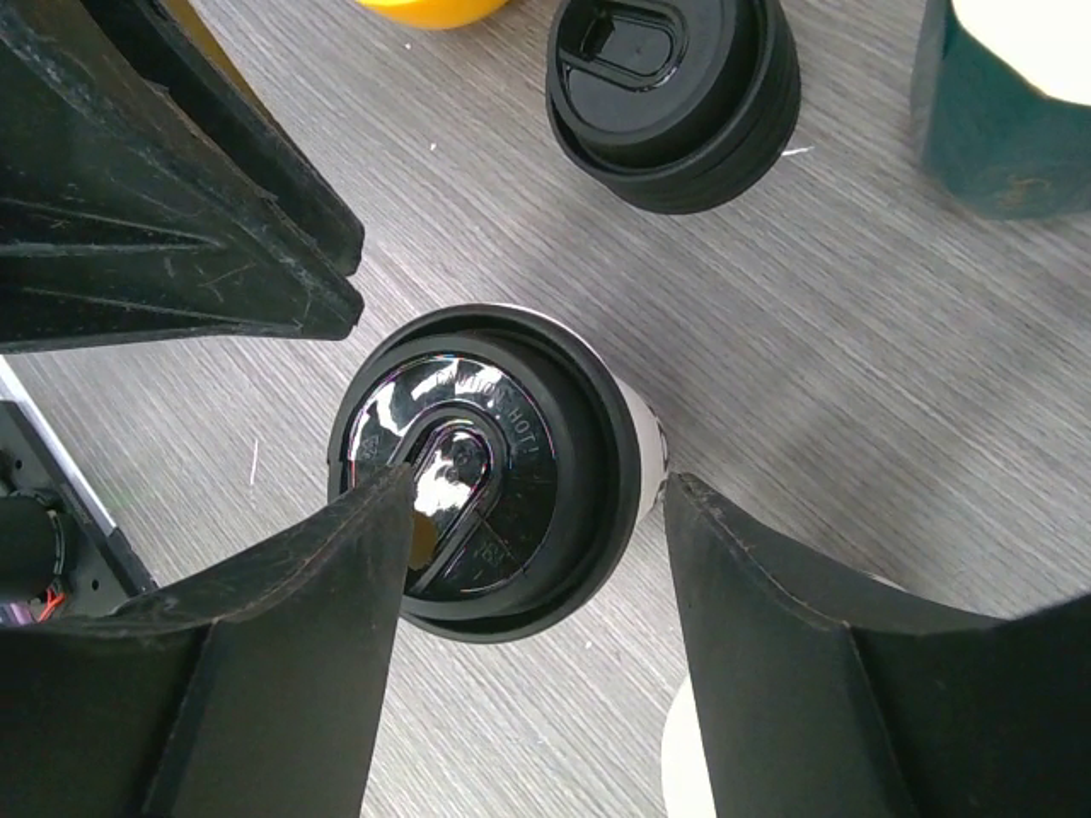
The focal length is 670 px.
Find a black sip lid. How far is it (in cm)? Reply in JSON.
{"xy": [672, 94], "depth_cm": 21.9}
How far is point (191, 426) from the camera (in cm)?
37.1
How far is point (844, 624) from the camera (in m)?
0.064
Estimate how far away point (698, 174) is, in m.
0.237
